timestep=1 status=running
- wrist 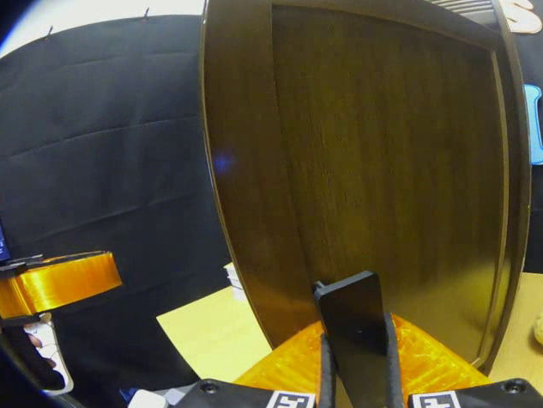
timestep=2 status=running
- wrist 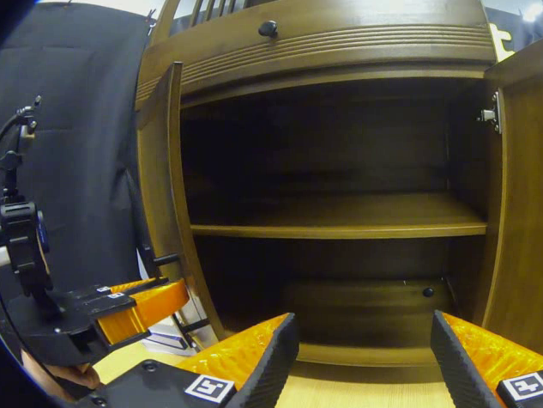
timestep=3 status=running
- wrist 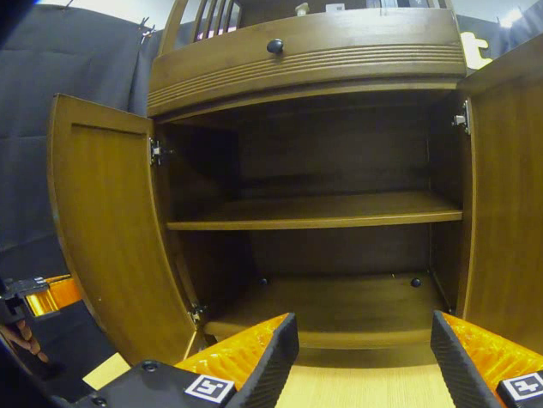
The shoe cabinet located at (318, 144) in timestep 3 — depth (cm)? 71.6 cm
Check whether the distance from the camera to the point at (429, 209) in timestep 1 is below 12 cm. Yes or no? No
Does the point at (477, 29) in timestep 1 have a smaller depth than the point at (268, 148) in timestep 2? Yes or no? Yes
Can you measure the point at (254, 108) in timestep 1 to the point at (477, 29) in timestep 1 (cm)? 23.7 cm
